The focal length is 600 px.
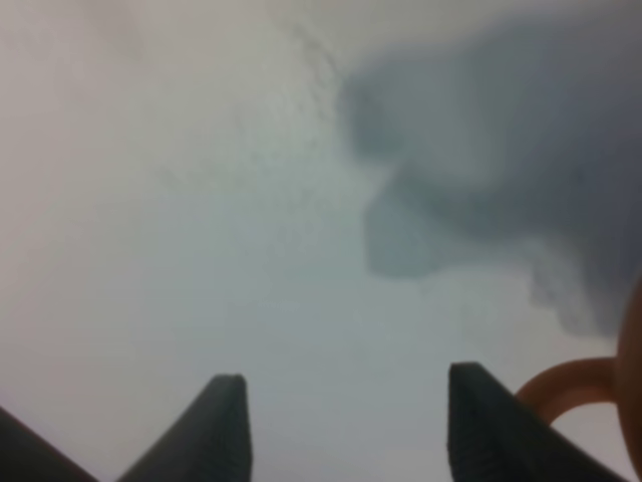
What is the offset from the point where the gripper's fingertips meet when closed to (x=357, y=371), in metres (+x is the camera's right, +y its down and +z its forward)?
(0.007, 0.006, 0.055)

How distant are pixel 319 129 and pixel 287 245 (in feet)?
0.112

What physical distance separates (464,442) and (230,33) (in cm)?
10.3

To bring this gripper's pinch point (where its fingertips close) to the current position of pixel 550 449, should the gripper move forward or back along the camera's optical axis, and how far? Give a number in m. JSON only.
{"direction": "back", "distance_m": 0.033}

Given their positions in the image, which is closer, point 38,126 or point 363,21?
point 363,21

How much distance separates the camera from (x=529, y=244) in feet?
0.474

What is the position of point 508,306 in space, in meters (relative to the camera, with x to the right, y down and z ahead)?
(0.048, 0.015, 0.153)

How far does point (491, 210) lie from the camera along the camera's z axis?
143mm

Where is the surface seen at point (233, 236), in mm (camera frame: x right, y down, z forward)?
(-24, -2, 168)

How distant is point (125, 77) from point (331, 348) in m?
0.092

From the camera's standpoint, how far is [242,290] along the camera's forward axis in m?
0.175

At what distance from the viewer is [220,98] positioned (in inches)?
5.95

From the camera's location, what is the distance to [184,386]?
197 mm

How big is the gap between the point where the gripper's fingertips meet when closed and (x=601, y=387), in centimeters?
4.7

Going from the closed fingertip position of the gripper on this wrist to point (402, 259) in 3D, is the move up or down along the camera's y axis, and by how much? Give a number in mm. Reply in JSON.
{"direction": "up", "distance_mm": 27}

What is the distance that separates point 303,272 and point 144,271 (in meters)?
0.051

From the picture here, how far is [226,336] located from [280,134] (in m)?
0.067

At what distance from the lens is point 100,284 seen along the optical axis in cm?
18.9

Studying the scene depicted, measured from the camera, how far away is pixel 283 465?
199mm

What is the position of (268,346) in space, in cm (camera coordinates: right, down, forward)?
(-1.5, 3.0, 18.1)

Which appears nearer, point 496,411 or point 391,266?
point 496,411

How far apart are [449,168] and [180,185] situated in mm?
73

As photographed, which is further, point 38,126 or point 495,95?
point 38,126

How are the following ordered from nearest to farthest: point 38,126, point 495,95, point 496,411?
point 496,411, point 495,95, point 38,126

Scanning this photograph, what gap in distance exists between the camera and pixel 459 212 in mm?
146

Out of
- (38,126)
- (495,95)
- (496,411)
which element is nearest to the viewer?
(496,411)

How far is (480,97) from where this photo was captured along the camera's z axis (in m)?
0.133
